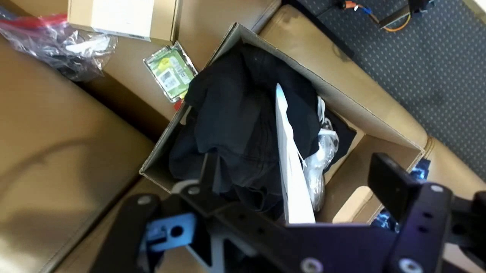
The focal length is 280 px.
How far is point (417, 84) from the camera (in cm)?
123.9
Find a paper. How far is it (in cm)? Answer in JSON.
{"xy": [294, 182], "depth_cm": 36.8}
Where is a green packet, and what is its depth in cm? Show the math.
Pixel: (171, 72)
Edges: (157, 82), (187, 63)
Size in pixels = sqrt((187 - 157)^2 + (82 - 63)^2) = 36 px
Actual size ≈ 8.6 cm
Depth = focal length * actual size / size in pixels = 280 * 8.6 / 36 = 66.9 cm
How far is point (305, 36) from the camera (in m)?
0.73
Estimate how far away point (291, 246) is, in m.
0.07
